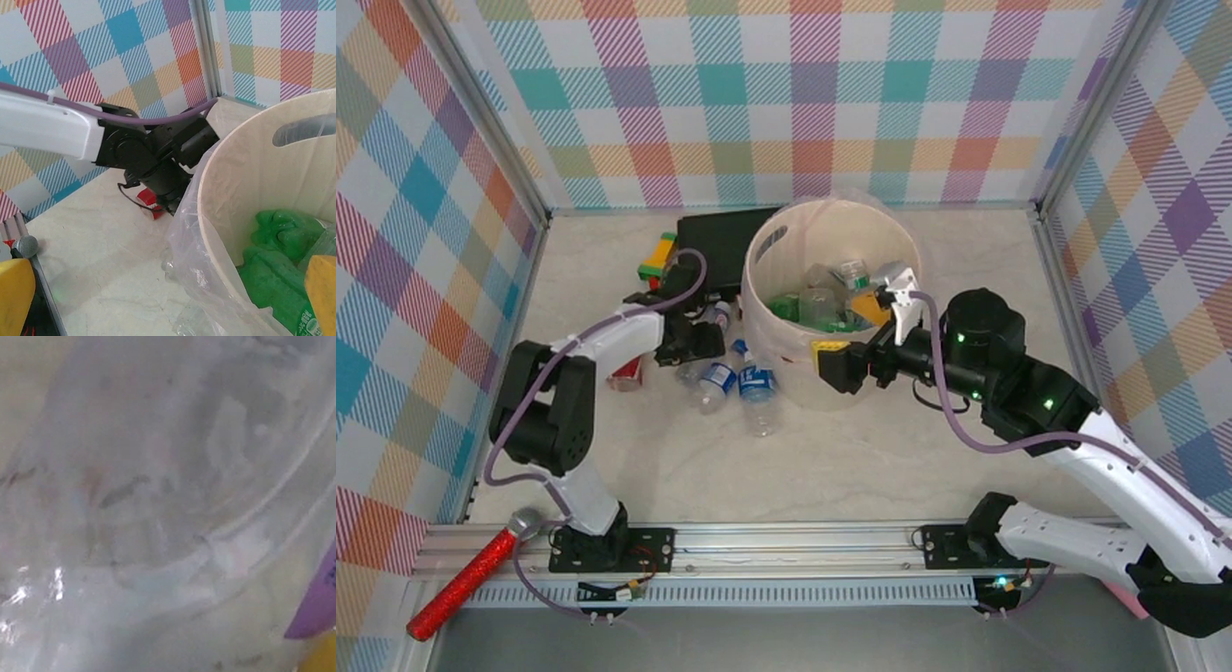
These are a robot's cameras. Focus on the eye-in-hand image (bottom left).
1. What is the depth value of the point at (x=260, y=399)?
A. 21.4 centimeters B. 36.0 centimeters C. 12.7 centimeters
C.
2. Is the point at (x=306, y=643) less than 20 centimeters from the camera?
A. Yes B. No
A.
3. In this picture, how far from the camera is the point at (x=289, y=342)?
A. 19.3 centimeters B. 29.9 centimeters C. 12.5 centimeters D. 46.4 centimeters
C.
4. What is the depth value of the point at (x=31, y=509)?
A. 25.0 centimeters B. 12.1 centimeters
B.
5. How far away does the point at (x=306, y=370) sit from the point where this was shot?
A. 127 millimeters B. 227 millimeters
A.
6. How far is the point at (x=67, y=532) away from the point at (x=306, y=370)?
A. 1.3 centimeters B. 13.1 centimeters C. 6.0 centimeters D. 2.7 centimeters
C.
